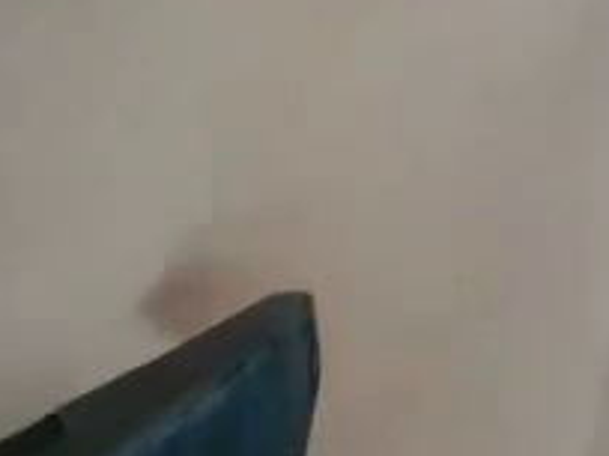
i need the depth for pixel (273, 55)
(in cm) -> Roughly 16.1 cm.
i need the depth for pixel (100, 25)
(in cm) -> Roughly 14.2 cm.
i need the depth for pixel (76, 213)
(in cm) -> Roughly 13.5 cm.
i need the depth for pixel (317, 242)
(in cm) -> Roughly 15.9 cm.
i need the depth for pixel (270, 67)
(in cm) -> Roughly 16.0 cm.
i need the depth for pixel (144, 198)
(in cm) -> Roughly 14.1 cm.
